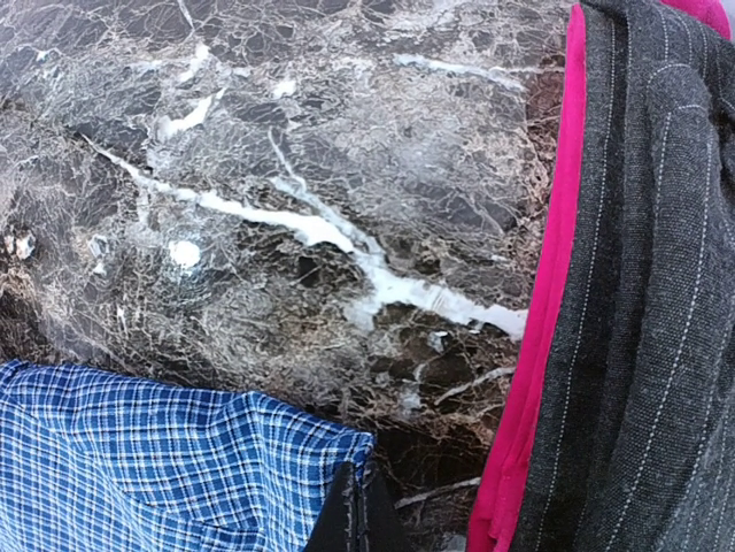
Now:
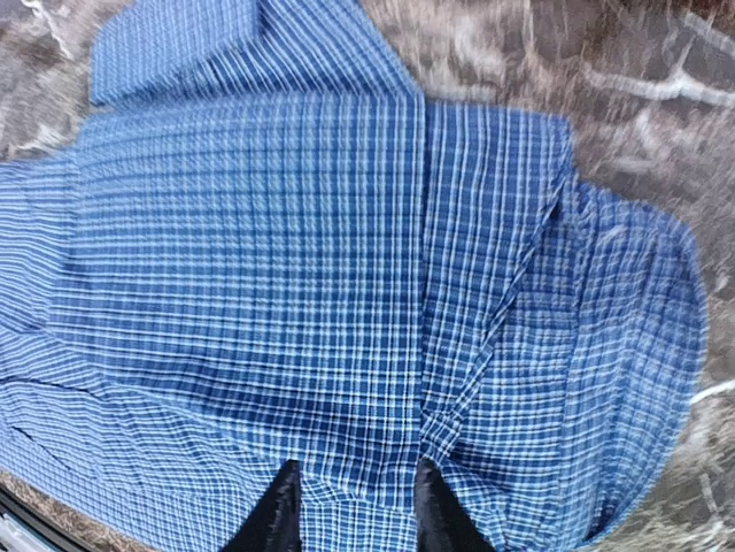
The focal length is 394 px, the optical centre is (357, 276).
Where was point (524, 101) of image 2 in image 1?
out of view
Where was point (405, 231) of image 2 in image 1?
out of view
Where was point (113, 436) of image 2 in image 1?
out of view
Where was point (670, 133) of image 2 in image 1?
out of view
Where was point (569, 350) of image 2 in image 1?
out of view
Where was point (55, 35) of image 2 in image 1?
out of view
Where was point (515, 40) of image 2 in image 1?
out of view
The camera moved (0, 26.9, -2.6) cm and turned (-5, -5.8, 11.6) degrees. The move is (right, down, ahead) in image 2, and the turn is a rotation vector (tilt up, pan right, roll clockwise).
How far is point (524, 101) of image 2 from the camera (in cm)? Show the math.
Match in image 1: out of view, so can't triangulate
Depth by eye ≈ 15.6 cm
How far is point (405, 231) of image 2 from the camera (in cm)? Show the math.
Match in image 1: out of view, so can't triangulate
Depth by eye ≈ 15.8 cm
